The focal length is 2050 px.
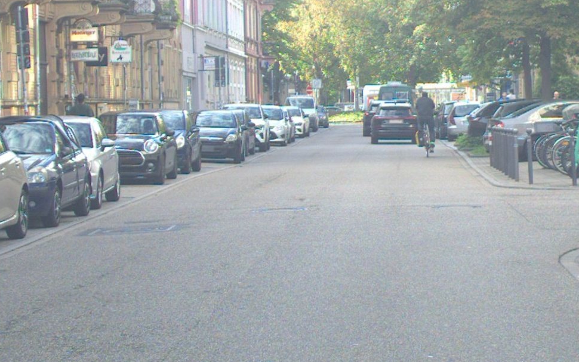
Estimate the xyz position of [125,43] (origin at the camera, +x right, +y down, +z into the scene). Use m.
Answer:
(-5.29, -4.39, 65.83)

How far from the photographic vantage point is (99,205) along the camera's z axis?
29.3 metres

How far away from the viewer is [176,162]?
40.0m

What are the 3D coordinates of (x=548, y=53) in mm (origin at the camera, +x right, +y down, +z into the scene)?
(7846, -3823, 61666)

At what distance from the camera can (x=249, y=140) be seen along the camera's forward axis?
56.6 meters

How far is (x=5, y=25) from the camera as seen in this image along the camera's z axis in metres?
46.5

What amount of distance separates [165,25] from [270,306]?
54353 millimetres

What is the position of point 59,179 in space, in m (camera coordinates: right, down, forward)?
(-2.99, -0.02, 26.73)

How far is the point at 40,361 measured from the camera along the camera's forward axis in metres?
12.2

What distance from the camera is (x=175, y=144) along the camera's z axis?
40.2 meters

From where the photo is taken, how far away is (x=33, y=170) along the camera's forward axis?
79.3 ft

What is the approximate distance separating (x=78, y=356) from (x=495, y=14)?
46868mm

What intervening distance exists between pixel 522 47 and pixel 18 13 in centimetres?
2259

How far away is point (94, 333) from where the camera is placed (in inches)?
538

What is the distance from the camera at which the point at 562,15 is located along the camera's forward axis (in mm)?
53886
